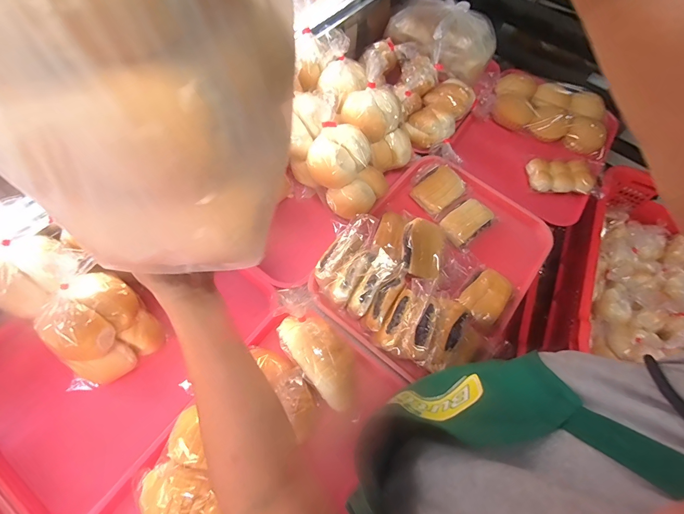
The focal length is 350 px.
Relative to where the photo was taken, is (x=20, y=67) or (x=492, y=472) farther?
(x=492, y=472)

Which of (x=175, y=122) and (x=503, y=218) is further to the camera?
(x=503, y=218)

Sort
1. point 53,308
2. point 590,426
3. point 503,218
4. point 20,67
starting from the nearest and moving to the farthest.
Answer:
1. point 20,67
2. point 590,426
3. point 53,308
4. point 503,218

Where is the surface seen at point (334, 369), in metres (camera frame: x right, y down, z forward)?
(-0.009, 0.146, 0.458)

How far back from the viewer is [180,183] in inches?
8.43

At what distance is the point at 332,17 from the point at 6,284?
2.775ft

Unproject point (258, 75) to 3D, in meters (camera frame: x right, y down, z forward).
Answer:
(-0.059, -0.127, 0.247)

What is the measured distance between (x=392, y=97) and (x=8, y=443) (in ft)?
2.502

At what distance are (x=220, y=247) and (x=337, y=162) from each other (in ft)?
1.159

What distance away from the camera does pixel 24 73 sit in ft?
0.556

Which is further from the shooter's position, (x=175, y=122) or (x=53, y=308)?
(x=53, y=308)

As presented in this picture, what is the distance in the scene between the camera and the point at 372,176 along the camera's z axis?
63.3 centimetres

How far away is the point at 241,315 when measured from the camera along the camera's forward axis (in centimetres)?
56.1

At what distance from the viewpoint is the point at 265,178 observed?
270 millimetres

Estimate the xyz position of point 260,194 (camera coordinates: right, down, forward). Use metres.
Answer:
(-0.062, -0.047, 0.266)

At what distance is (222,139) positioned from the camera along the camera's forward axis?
0.716ft

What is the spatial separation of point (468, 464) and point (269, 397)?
0.656ft

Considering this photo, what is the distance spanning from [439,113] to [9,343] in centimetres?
86.4

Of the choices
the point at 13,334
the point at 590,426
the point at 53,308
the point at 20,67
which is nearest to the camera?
the point at 20,67

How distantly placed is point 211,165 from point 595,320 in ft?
2.536

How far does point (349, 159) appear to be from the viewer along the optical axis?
1.907 ft

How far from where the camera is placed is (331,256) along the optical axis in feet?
1.837

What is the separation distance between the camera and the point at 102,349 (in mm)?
437
